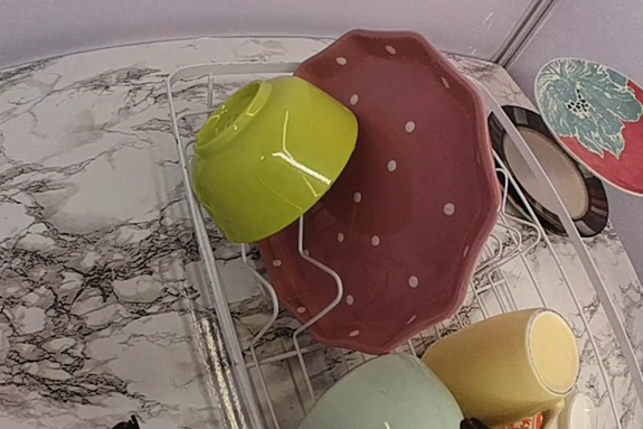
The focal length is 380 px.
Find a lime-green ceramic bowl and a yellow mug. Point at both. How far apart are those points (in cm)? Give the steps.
Lime-green ceramic bowl: pixel (276, 145), depth ≈ 18.8 cm
Yellow mug: pixel (507, 366), depth ≈ 19.2 cm
Offset in the image plane ≈ 18.2 cm
Depth offset = 19.2 − 18.8 = 0.4 cm
Total distance = √(offset in the image plane² + depth offset²) = √(18.2² + 0.4²) = 18.2 cm
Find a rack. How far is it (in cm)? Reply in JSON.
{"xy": [283, 371], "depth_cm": 27.1}
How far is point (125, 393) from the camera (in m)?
0.235
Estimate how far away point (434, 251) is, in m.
0.184
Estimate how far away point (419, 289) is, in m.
0.190
